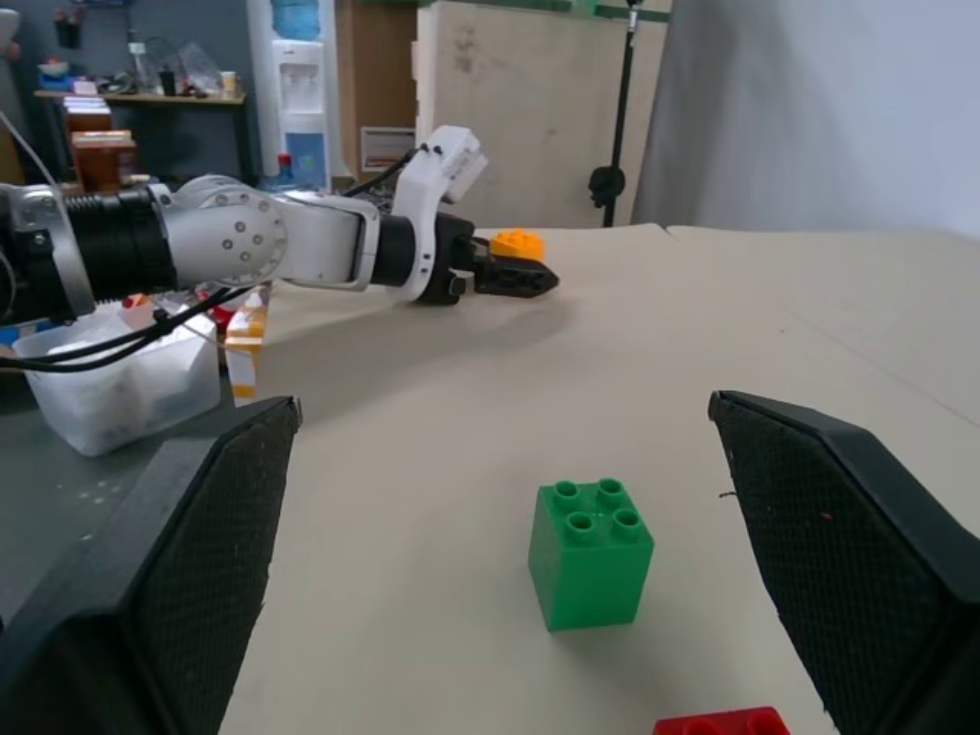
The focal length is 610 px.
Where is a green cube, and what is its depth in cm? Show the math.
Pixel: (588, 552)
Endpoints: (586, 482), (596, 626)
Size in the image = sqrt((596 - 586)**2 + (626 - 482)**2) = 144 px
Actual size ~ 4.8 cm
Distance = focal length * actual size / size in the image = 610 * 4.8 / 144 = 20.3 cm
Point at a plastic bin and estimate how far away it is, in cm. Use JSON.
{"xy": [106, 391], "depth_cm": 119.5}
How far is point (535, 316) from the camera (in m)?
0.44
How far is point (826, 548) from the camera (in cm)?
7.2
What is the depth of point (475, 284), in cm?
44.8
